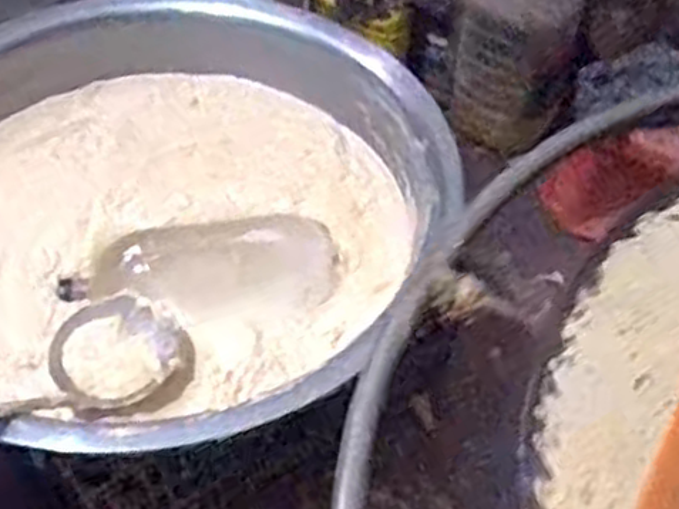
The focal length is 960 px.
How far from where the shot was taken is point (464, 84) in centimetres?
137.7

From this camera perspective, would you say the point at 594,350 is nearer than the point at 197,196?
Yes

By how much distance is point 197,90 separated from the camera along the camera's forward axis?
1.01m

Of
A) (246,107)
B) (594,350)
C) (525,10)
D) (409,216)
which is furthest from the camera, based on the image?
(525,10)

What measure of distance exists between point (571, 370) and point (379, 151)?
1.520 feet

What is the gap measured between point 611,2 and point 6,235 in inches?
33.43

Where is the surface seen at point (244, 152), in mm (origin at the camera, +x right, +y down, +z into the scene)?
(-95, -102, 954)

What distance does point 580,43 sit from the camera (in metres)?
1.32

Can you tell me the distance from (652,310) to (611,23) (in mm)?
828

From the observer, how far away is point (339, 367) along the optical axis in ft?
2.27

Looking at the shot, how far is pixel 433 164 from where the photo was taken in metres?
0.86

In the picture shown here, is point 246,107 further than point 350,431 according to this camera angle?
Yes

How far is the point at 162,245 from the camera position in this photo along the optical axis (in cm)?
84.8

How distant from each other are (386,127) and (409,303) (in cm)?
37.3

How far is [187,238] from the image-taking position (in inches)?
33.59

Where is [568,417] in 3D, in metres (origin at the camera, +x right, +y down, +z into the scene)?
(0.124, 0.088, 0.518)

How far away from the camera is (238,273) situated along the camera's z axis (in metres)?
0.85

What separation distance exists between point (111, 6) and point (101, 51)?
4.9cm

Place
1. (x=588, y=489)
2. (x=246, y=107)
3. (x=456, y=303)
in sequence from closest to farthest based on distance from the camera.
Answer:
1. (x=588, y=489)
2. (x=456, y=303)
3. (x=246, y=107)

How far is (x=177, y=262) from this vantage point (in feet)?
2.76

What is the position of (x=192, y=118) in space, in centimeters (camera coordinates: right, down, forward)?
(-15.1, -14.0, 98.4)

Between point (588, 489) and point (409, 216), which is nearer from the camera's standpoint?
point (588, 489)

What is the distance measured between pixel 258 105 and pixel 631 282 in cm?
52.7
